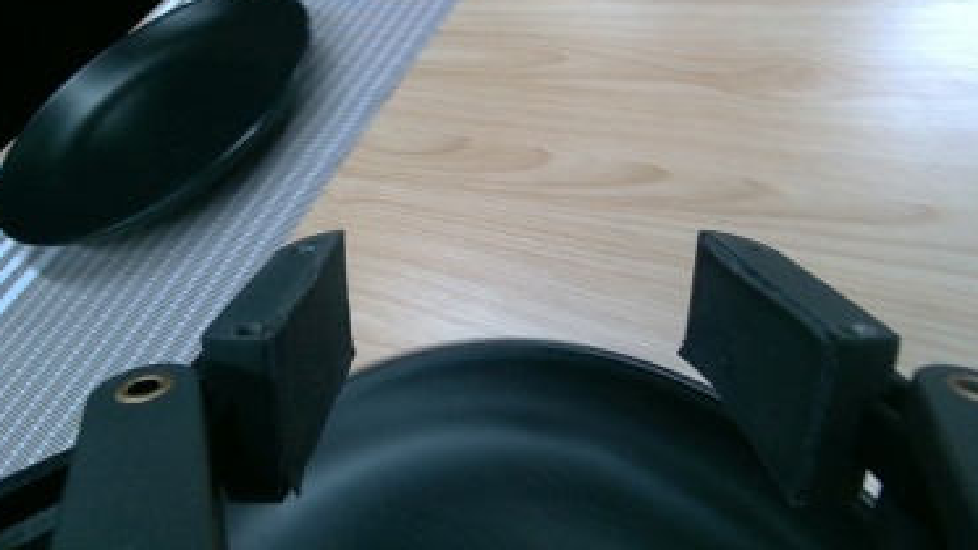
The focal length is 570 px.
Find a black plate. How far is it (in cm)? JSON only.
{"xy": [158, 113], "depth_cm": 36.0}
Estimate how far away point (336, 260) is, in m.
0.093
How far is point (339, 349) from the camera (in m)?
0.093
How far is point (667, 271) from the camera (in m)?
0.195
